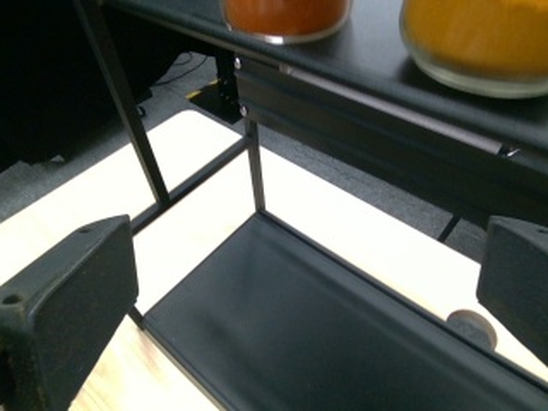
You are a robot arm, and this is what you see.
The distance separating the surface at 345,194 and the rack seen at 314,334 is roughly 20.4 centimeters.
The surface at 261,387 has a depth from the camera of 33.8 centimeters.
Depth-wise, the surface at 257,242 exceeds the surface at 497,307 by 35.6 centimeters.
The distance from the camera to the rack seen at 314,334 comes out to 36.9 centimeters.
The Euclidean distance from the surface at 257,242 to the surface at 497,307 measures 36.4 centimeters.
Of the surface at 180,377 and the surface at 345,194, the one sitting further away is the surface at 345,194.
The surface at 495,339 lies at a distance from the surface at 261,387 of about 23.6 centimeters.
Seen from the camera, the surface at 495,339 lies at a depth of 36.7 centimeters.
